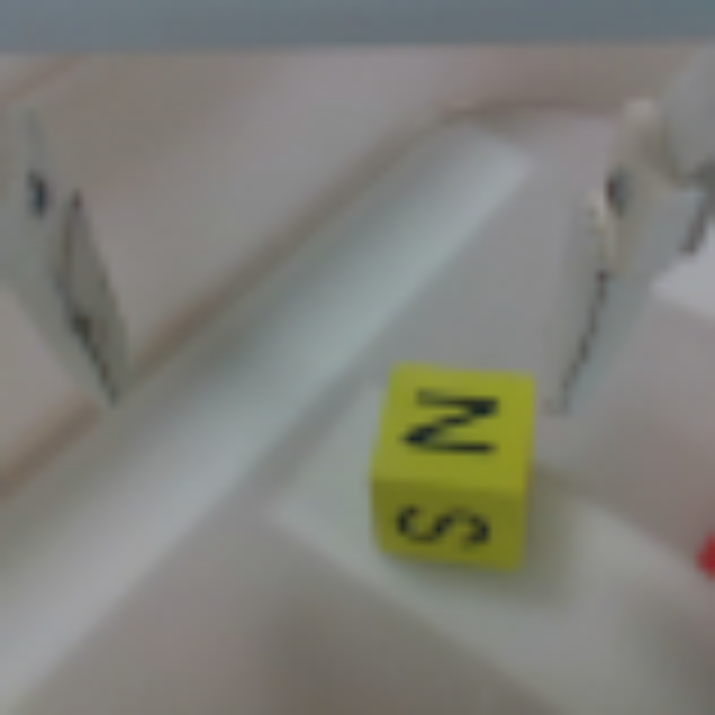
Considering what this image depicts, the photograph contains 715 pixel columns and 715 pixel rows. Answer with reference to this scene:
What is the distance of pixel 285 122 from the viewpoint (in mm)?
282

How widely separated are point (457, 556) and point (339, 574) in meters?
0.03

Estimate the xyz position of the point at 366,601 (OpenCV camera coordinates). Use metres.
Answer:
(0.002, 0.058, 0.227)

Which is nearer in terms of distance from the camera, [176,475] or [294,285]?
[176,475]

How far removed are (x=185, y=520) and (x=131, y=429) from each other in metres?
0.03

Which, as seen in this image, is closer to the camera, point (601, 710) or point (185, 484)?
point (601, 710)

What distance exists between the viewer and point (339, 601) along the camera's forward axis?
0.23 m

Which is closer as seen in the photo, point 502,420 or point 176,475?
point 502,420

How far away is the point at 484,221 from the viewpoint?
30.2cm

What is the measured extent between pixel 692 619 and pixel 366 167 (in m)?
0.17

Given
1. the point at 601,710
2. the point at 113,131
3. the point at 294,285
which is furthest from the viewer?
the point at 294,285

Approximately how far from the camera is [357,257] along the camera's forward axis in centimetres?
29.3

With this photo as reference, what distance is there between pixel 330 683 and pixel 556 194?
0.17 m

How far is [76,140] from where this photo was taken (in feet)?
0.74

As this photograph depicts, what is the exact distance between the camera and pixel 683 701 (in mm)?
211

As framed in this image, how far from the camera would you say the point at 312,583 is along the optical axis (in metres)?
0.23

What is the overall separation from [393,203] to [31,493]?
141 millimetres

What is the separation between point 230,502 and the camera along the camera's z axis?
24.4 centimetres

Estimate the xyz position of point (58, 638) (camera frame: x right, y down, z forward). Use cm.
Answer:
(-6.9, 6.5, 22.3)

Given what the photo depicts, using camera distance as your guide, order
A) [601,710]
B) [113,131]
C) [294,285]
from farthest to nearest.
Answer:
1. [294,285]
2. [113,131]
3. [601,710]

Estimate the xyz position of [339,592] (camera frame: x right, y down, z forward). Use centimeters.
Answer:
(-0.4, 5.7, 22.9)

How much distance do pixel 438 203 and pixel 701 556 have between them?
0.14m

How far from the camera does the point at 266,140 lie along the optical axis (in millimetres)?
280
